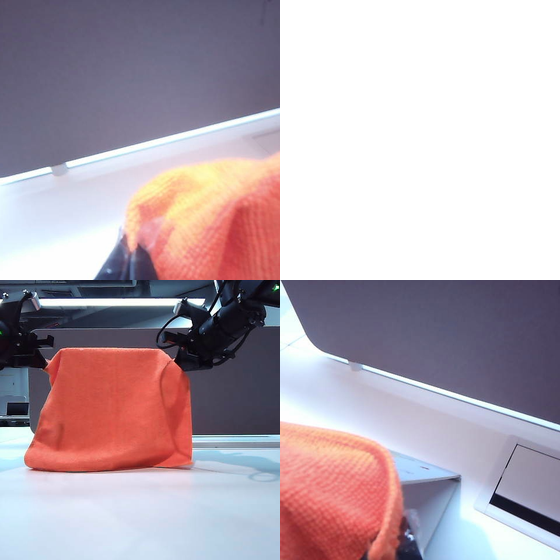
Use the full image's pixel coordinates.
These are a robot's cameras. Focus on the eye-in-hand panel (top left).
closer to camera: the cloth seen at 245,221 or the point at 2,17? cloth seen at 245,221
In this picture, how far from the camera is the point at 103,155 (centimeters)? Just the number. 44.7
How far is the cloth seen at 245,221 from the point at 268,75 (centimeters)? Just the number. 38.4
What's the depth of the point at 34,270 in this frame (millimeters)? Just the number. 297
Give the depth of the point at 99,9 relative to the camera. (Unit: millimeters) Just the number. 295
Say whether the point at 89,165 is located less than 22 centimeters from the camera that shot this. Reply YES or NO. NO.
